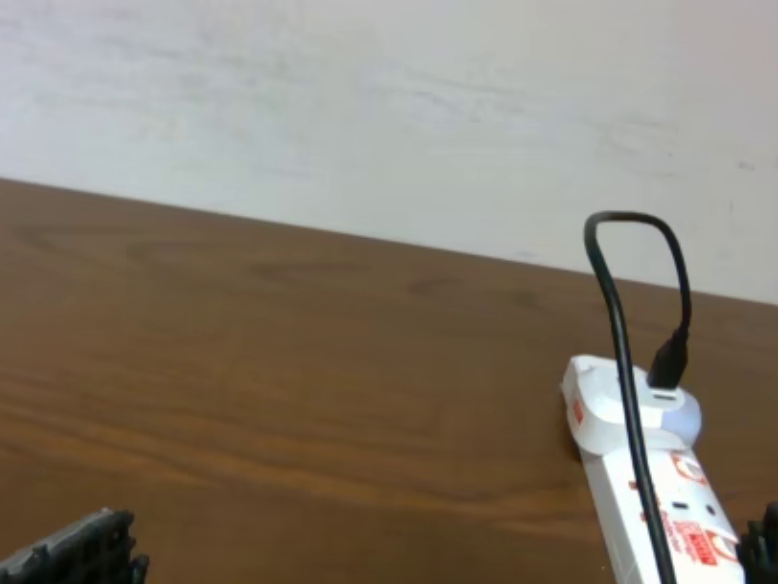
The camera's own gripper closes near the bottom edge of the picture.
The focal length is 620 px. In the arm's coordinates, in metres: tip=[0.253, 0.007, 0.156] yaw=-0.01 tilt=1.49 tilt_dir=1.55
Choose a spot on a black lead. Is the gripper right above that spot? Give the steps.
Black lead: at (669, 360)
Where the gripper would land: below the image
Gap right in the image ~ 0.148 m
Gap up in the image ~ 0.234 m
Image right, in the arm's axes = (cos(yaw), sin(yaw)) = (cos(-0.01), sin(-0.01)) = (1.000, -0.010)
Image up, in the arm's axes = (-sin(yaw), cos(yaw)) = (0.010, 1.000)
Move = gap right * image right + gap up * image up = 0.148 * (1.000, -0.010) + 0.234 * (0.010, 1.000) = (0.150, 0.233) m
Goal = tip + move = (0.253, 0.007) + (0.150, 0.233) = (0.403, 0.240) m
Length of the move = sqrt(0.150**2 + 0.233**2) = 0.277 m
Lined up (within 0.02 m)? 0.277 >= 0.02, so no
